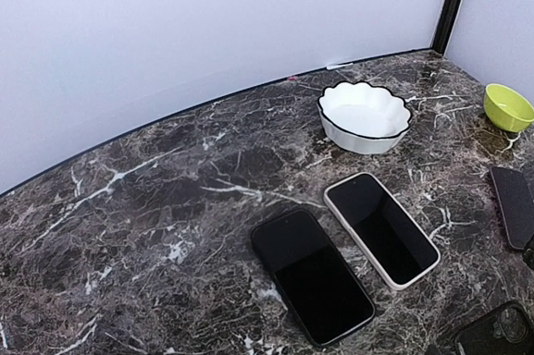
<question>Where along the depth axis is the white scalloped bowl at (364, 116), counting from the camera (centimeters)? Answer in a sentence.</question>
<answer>The white scalloped bowl at (364, 116) lies at roughly 47.1cm from the camera.</answer>
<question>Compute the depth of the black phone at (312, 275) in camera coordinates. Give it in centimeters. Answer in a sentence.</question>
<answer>The camera is separated from the black phone at (312, 275) by 31.8cm.</answer>
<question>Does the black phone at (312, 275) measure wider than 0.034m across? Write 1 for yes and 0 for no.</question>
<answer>1</answer>
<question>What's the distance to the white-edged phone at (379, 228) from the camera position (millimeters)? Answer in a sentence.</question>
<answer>The white-edged phone at (379, 228) has a depth from the camera of 351mm.</answer>
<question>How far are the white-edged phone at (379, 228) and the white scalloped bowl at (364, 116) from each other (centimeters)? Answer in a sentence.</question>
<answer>Taking depth into account, the white-edged phone at (379, 228) and the white scalloped bowl at (364, 116) are 20.4cm apart.</answer>
